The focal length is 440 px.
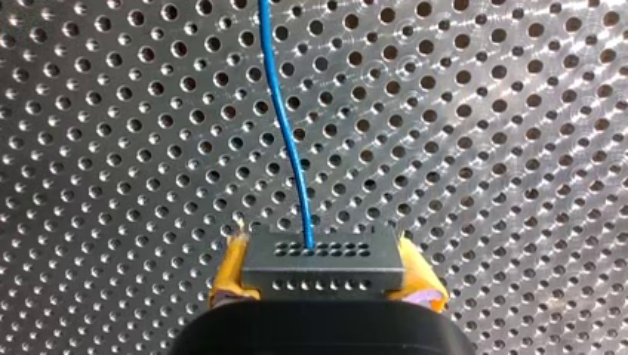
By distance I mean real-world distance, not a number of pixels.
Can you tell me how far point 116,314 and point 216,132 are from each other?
6.66 inches

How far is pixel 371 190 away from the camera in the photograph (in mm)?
290

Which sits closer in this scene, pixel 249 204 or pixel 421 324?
pixel 421 324

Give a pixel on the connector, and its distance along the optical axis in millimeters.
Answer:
(323,262), 113 millimeters

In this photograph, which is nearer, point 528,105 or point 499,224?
point 528,105

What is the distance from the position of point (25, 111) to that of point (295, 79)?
0.557 ft

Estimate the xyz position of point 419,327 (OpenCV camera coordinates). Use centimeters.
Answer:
(1.9, 2.5, 8.0)

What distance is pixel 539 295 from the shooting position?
0.31 meters

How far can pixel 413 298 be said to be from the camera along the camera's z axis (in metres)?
0.11

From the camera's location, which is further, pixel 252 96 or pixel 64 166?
pixel 64 166

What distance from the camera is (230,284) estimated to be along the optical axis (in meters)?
0.11

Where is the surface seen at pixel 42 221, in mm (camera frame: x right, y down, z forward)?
(-188, 21, 308)

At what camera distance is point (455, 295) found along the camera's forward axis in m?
0.32

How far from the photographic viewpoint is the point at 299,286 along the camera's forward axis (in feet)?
0.37

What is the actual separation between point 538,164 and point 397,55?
0.11 metres

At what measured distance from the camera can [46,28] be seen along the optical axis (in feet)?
0.85

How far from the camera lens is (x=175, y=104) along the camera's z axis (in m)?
0.27

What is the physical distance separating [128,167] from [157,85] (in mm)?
58
